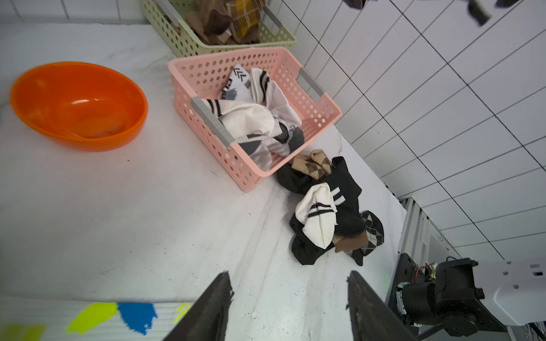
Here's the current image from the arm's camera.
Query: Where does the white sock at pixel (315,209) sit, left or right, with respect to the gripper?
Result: Right, judging by the image.
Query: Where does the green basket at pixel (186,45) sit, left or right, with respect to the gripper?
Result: Left, judging by the image.
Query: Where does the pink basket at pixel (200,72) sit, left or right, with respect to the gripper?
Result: Left, judging by the image.
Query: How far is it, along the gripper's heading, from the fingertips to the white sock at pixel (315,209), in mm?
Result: About 199 millimeters.
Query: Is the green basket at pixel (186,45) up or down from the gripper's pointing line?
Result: Shift up.
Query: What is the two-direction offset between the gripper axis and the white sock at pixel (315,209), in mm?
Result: In the gripper's own frame, pointing the fingers straight at the white sock at pixel (315,209) calls for a shift of 56 millimeters right and 110 millimeters down.
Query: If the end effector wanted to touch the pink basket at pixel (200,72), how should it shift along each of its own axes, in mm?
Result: Go 138 millimeters left, 82 millimeters up and 293 millimeters forward.
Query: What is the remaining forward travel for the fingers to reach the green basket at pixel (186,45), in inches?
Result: Around 13.8 inches forward.
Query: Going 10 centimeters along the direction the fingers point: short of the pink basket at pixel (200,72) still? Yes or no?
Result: yes
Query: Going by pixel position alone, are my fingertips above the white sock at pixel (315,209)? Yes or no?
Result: No.
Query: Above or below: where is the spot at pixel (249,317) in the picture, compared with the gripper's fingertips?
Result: In the picture, the spot at pixel (249,317) is below the gripper's fingertips.
